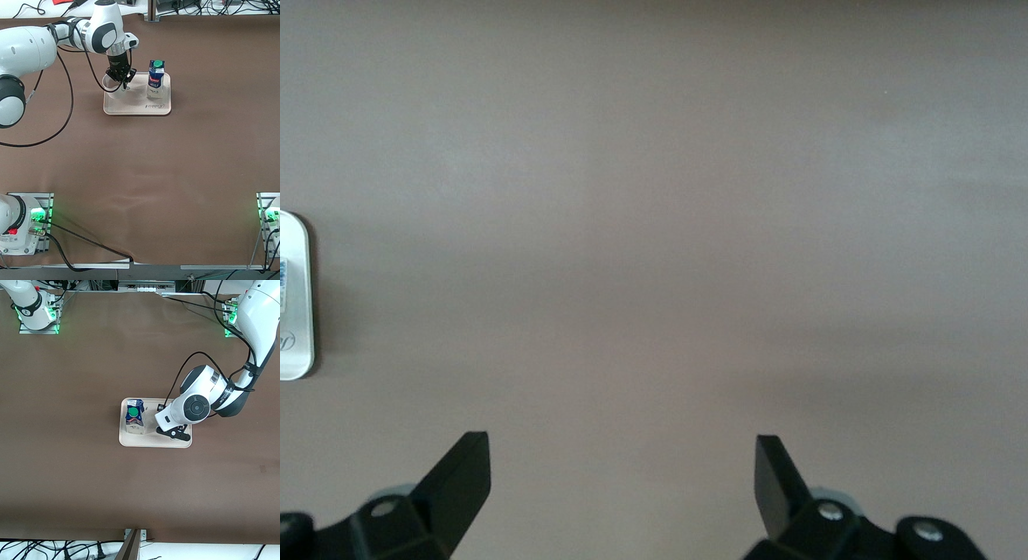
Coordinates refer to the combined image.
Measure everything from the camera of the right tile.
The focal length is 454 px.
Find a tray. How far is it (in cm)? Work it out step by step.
Location: (294, 305)
Edges: (297, 214), (297, 378)
Size in the image = 378 - 214 = 164 px
Real size ≈ 21.2 cm
Distance from the camera = focal length × real size / size in the image = 454 × 21.2 / 164 = 58.7 cm
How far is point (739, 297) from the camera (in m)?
0.57
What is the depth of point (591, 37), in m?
0.54
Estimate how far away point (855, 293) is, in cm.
57.1
